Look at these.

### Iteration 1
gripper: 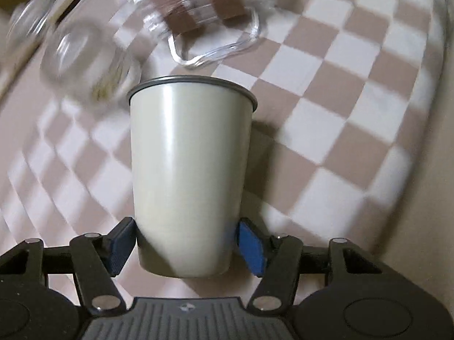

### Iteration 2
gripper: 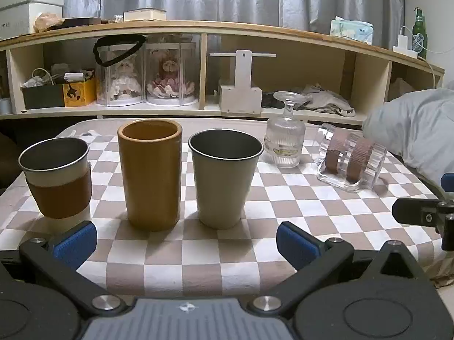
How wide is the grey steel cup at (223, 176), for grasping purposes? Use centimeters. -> 6.7
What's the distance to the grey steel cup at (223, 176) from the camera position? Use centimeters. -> 28.1
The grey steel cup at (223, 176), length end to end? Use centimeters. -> 12.0
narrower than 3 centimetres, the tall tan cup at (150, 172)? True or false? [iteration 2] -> False.
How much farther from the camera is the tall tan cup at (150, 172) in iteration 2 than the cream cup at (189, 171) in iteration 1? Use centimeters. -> 16.2
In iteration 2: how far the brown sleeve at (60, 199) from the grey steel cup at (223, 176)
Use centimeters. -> 17.5
